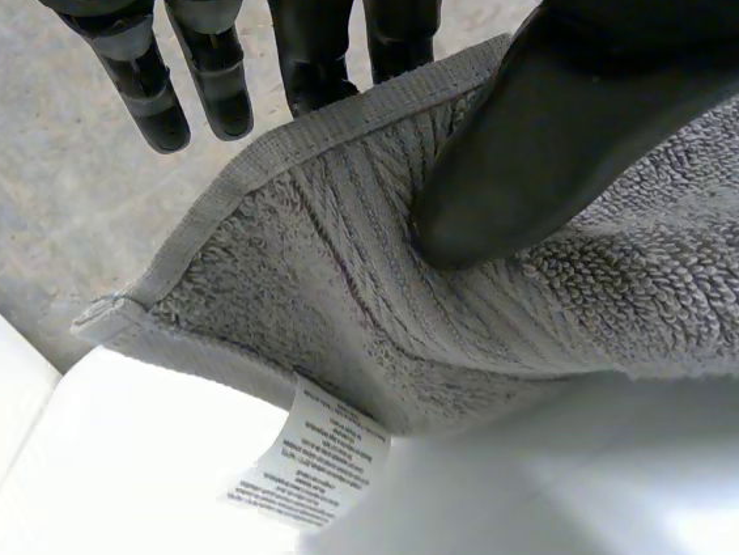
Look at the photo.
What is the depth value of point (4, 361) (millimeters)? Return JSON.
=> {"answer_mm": 535}
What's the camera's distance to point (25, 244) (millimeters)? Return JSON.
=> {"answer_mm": 586}
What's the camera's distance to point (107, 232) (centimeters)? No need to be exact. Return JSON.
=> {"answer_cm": 61}
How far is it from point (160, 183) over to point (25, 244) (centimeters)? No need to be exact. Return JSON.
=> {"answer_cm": 16}
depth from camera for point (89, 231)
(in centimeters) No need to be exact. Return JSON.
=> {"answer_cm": 60}
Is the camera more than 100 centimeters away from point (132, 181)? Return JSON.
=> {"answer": false}
